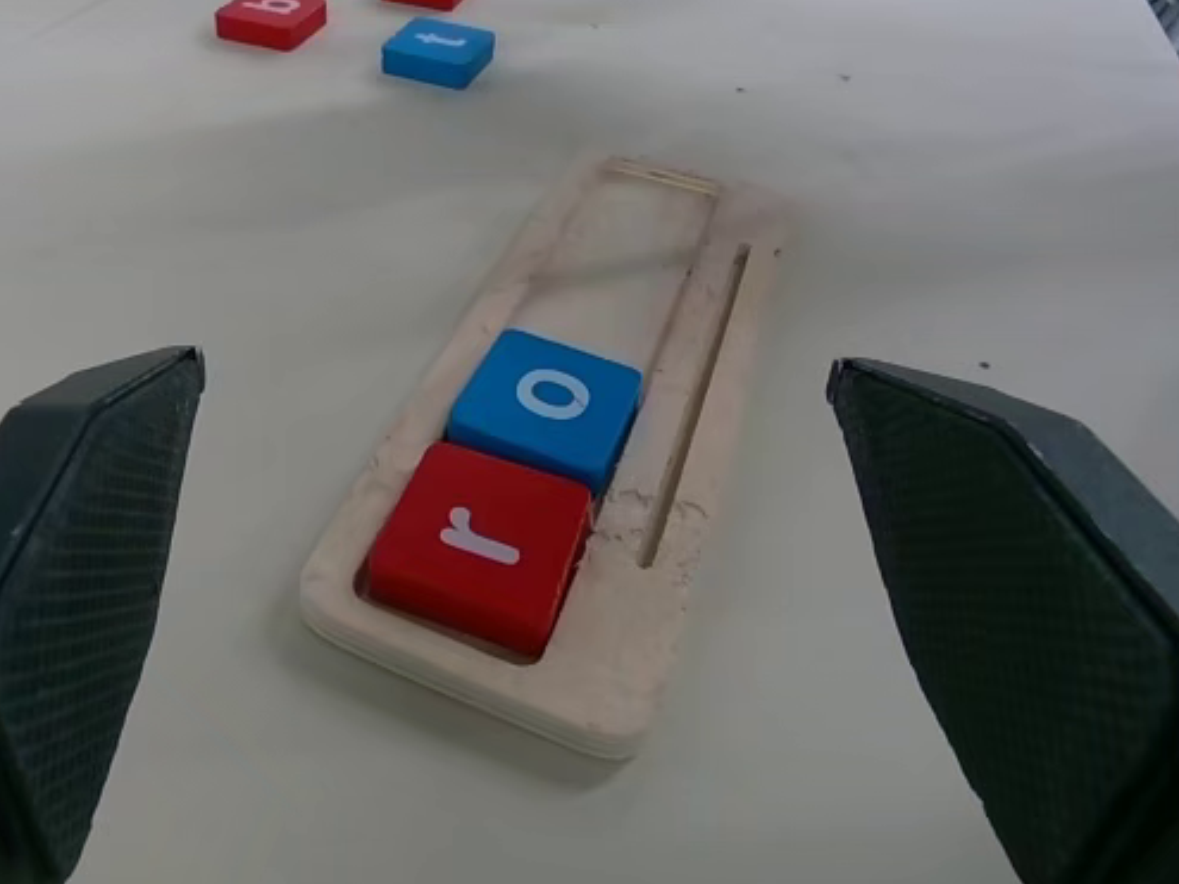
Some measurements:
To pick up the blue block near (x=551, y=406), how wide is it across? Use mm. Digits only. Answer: 29
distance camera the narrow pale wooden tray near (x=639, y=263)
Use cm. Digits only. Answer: 22.1
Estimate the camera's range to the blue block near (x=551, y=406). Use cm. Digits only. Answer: 16.7
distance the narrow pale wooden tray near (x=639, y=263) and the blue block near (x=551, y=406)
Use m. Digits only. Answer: 0.067
